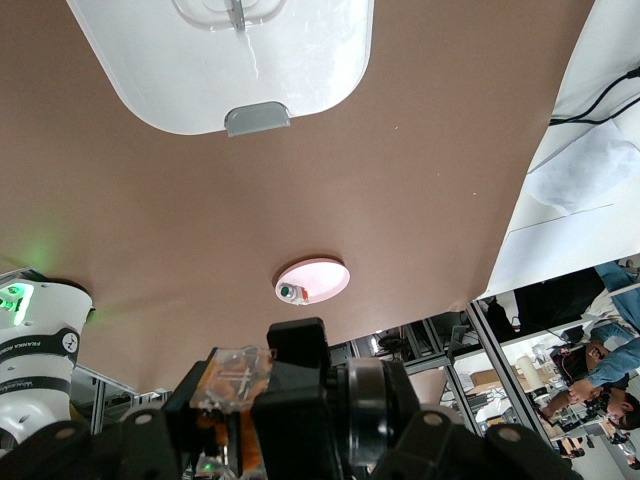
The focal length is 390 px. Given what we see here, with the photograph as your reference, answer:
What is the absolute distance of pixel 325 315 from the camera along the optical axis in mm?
1143

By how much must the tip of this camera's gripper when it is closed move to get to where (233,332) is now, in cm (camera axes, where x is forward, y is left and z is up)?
(92.6, 24.2, -18.6)

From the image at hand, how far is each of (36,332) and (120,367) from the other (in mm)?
472

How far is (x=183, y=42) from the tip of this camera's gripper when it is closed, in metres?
0.294

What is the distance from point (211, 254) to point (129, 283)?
0.188 m

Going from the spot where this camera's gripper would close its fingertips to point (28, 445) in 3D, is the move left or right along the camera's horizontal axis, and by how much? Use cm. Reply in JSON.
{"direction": "left", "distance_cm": 6.5}

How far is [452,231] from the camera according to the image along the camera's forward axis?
0.933 metres

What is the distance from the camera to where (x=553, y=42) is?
579mm

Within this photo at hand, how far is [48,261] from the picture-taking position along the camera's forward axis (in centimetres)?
70.2

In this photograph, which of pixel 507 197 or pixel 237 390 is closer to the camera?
pixel 237 390

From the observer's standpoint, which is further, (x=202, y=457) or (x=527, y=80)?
(x=527, y=80)

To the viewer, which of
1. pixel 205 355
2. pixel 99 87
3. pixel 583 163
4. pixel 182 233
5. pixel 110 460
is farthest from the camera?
pixel 205 355

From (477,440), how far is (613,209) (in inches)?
47.54

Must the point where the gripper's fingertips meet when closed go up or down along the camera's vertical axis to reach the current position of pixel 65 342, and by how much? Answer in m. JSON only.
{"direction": "down", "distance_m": 0.119}

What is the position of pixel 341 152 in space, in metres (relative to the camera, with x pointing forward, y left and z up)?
(0.658, -0.031, 0.156)

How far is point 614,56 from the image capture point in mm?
635

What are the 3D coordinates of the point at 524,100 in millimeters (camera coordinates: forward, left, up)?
(657, -344, 246)

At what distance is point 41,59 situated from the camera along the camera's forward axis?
1.450 feet

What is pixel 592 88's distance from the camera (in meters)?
0.678

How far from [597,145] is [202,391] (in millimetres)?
944

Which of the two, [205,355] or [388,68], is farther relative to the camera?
[205,355]

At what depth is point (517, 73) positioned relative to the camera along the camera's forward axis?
609 mm

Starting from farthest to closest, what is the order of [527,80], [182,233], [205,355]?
[205,355] > [182,233] > [527,80]

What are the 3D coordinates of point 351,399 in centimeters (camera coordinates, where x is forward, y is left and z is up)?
(12.6, -0.9, -5.0)

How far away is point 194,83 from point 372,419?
1.070 ft

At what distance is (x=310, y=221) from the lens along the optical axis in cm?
78.5
